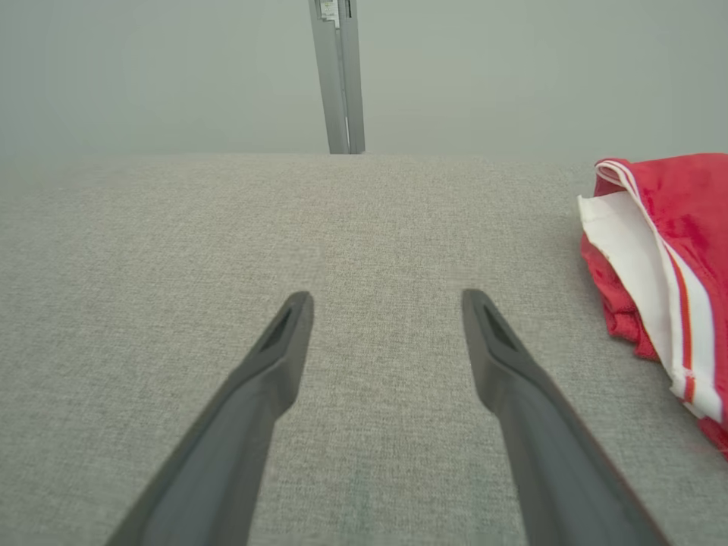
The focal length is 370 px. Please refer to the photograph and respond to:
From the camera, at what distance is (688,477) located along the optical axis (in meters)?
0.144

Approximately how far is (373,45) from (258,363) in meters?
0.674

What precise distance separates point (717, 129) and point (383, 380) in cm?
78.7

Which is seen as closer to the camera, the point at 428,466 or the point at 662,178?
the point at 428,466

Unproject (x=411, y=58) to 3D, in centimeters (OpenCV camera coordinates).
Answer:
(8.1, -36.3, 62.3)

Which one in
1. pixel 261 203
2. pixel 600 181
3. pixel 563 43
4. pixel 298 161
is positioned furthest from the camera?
pixel 563 43

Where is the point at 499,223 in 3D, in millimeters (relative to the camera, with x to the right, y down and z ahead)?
(103, -37, 279)

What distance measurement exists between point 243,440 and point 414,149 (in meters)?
0.720

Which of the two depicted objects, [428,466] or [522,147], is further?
[522,147]

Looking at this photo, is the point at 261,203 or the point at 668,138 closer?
the point at 261,203

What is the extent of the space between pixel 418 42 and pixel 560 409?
26.55 inches

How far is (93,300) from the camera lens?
23.9 centimetres

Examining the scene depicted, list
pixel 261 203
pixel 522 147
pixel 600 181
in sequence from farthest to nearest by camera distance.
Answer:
pixel 522 147 > pixel 261 203 > pixel 600 181

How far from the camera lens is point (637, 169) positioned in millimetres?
227

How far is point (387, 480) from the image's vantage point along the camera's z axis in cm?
15.3

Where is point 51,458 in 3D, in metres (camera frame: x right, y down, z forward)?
(-0.143, 0.085, 0.168)

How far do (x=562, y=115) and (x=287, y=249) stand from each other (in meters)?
0.605

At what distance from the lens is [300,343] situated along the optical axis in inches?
3.63

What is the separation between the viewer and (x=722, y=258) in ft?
0.585

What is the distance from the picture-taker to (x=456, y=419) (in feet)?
0.551

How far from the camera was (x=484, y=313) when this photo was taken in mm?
96

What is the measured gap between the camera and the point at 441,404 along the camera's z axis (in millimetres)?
174

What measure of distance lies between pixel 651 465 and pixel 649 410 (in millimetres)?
27
